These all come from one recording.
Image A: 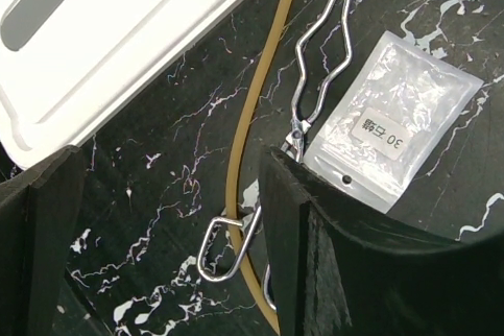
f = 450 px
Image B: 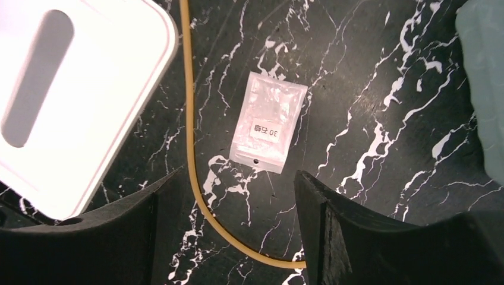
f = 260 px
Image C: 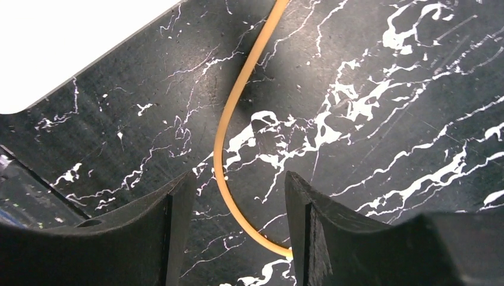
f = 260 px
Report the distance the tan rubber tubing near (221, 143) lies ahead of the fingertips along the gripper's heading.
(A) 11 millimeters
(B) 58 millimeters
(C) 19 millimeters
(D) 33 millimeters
(B) 58 millimeters
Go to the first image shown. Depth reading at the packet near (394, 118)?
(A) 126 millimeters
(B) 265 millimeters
(B) 265 millimeters
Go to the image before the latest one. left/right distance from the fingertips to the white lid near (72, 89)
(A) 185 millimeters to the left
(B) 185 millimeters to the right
(A) 185 millimeters to the left
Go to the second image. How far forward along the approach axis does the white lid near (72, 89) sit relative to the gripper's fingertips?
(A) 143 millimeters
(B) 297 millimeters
(A) 143 millimeters
